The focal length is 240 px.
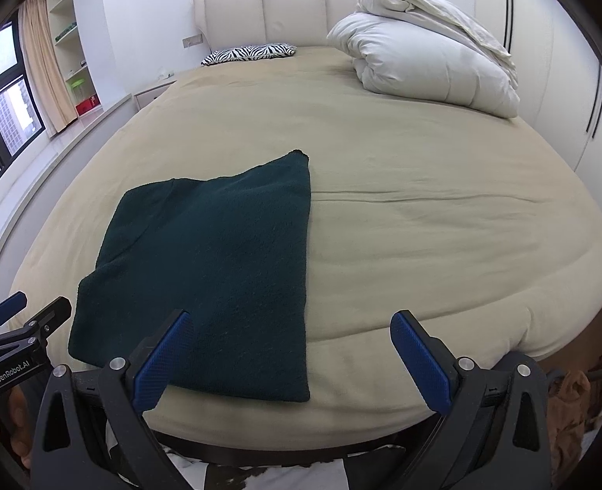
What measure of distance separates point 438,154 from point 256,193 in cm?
33.5

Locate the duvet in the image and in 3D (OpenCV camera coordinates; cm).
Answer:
(422,59), at (34.1, -50.1, 45.0)

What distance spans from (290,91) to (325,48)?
117.0 cm

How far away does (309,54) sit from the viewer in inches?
44.32

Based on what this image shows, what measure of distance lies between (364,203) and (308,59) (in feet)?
3.853

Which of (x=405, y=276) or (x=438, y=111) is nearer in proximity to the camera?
(x=405, y=276)

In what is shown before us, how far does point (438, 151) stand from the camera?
0.375 m

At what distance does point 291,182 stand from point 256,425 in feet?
0.808

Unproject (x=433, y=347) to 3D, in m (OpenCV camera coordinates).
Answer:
(0.051, 0.039, 0.077)

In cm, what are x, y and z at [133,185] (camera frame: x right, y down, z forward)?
(-29.3, -10.6, 34.1)

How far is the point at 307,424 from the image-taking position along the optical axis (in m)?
0.142

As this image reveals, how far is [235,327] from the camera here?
6.75 inches

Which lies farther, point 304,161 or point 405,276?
point 304,161

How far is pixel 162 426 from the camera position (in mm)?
134

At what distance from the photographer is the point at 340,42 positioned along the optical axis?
655 millimetres

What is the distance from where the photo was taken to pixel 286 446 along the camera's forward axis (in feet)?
0.448

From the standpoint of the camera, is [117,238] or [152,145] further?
[152,145]

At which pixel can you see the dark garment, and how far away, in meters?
(216, 258), 0.209 meters

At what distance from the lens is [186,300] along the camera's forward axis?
18.6cm
